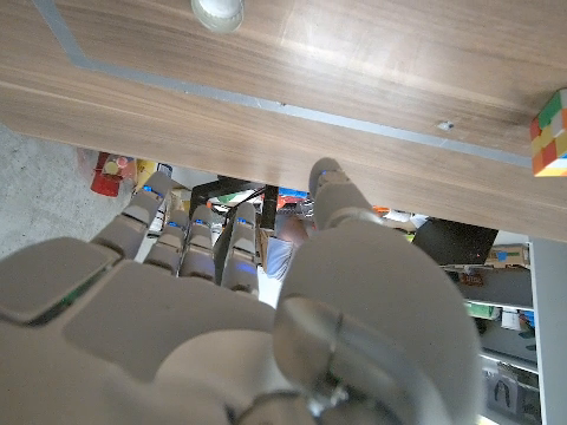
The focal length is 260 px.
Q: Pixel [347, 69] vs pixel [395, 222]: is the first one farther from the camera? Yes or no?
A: no
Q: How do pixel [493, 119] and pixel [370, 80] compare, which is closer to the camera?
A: pixel [370, 80]
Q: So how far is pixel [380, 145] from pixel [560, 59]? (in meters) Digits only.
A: 0.17
